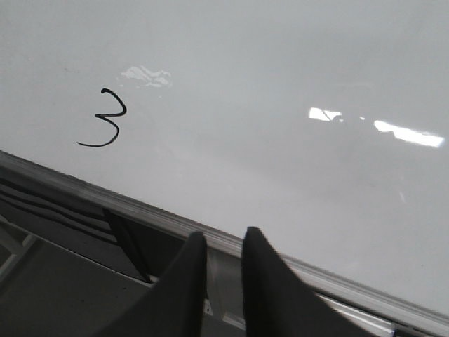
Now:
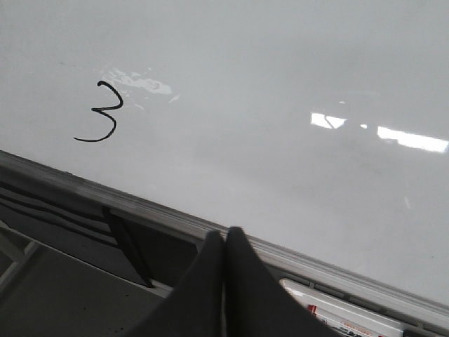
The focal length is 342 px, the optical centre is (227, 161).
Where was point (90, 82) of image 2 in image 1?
[94, 88]
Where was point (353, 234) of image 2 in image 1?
[347, 242]
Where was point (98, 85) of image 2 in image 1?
[102, 92]
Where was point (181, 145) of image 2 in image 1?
[182, 153]
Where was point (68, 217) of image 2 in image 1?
[68, 215]
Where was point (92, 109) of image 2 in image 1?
[95, 115]
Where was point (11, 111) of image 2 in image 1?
[14, 114]
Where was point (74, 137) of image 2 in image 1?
[77, 142]
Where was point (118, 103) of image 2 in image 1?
[121, 110]
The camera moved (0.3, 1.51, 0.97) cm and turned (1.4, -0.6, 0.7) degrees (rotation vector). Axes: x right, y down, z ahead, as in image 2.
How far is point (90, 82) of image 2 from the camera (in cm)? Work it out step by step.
Match in image 1: (94, 88)
Lens distortion: small
Without the rotation = (94, 88) rotated by (-1.4, 0.6, -0.7) degrees = (98, 99)
Shift in y = 99 - 82 = 17 px
Pixels from centre = 99 - 161 = -62 px
Depth = (focal length * move down - pixels from centre * move ahead) / shift = (342 * 1.51 - (-62) * 0.97) / 17 = (516.42 - (-60.14)) / 17 = 576.56 / 17 = 33.9 cm
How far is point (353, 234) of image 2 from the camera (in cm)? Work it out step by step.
Match in image 1: (347, 242)
Lens distortion: small
Without the rotation = (347, 242) rotated by (-1.4, 0.6, -0.7) degrees = (353, 250)
Shift in y = 250 - 234 = 16 px
Pixels from centre = 250 - 161 = 89 px
Depth = (focal length * move down - pixels from centre * move ahead) / shift = (342 * 1.51 - 89 * 0.97) / 16 = (516.42 - 86.33) / 16 = 430.09 / 16 = 26.9 cm
